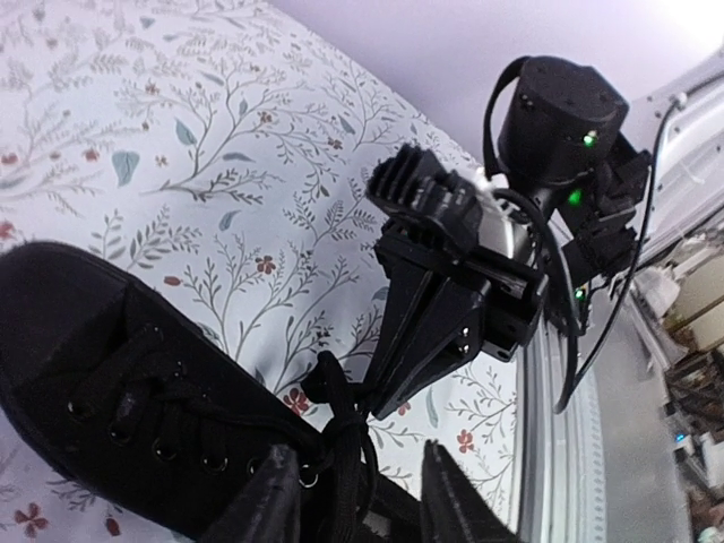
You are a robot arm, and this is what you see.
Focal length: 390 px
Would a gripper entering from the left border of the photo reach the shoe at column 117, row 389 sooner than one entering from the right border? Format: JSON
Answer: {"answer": "yes"}
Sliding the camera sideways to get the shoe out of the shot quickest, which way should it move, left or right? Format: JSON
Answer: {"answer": "right"}
